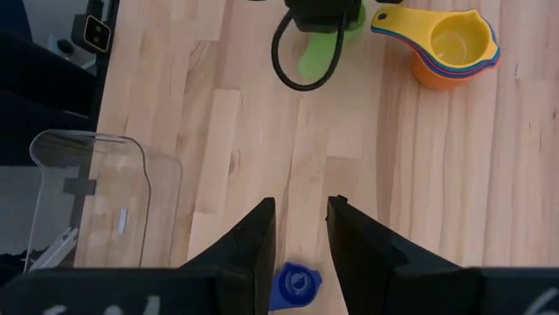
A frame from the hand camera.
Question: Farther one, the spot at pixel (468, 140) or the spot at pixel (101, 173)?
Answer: The spot at pixel (101, 173)

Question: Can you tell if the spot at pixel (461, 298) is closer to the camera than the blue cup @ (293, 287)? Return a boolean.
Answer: True

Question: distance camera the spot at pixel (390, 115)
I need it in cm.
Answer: 38.8 cm

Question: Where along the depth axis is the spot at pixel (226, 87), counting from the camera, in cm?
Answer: 43.4 cm

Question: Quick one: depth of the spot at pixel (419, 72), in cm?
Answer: 36.2 cm

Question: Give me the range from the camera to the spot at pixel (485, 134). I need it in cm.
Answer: 36.5 cm

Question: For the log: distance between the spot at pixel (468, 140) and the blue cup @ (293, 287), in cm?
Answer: 30.0 cm

